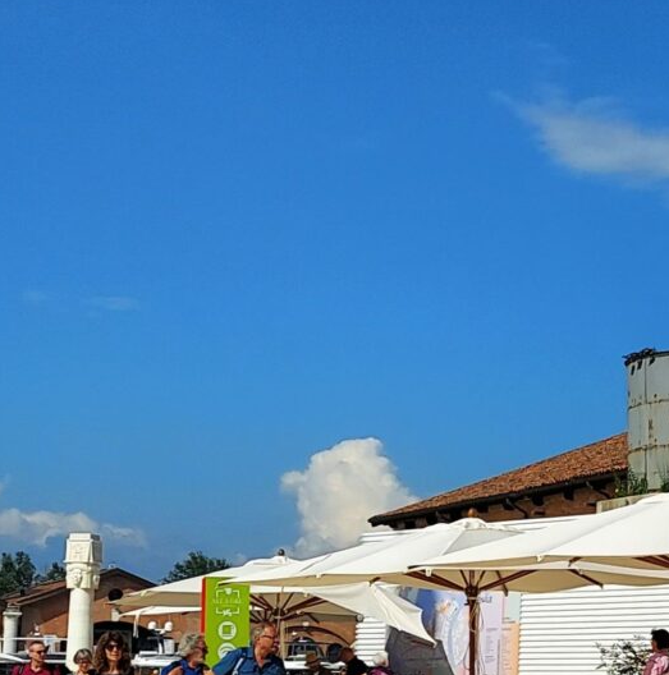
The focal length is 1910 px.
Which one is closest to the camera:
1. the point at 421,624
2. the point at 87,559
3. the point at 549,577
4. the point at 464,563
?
the point at 464,563

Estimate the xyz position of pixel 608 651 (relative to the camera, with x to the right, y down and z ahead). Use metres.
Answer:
(3.67, 4.22, 25.86)

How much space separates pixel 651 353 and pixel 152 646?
35174 millimetres

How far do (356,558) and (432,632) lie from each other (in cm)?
969

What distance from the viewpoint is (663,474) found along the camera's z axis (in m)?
37.8

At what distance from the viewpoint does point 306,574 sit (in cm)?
1872

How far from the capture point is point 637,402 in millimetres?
39089

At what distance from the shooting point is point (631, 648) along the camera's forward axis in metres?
25.4

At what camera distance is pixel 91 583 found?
122 feet

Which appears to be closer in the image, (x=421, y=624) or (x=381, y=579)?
(x=381, y=579)

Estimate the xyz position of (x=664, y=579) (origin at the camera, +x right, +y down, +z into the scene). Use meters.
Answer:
(2.83, 2.08, 16.49)

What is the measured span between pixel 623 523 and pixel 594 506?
28.1 meters

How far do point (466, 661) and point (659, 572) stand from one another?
32.0 ft

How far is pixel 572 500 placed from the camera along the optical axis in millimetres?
42809

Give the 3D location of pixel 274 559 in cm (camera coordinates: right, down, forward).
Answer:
(-74, 271, 2333)

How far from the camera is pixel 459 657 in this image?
28.3m

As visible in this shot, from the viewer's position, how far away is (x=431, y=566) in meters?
16.0

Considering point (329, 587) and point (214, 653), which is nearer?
point (214, 653)

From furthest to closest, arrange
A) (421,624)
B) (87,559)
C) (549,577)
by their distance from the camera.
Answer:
(87,559), (421,624), (549,577)

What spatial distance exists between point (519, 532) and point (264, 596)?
15.6 ft

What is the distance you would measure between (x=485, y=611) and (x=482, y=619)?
163 millimetres

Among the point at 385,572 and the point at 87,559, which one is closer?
the point at 385,572

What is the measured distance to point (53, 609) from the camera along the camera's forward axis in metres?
65.1
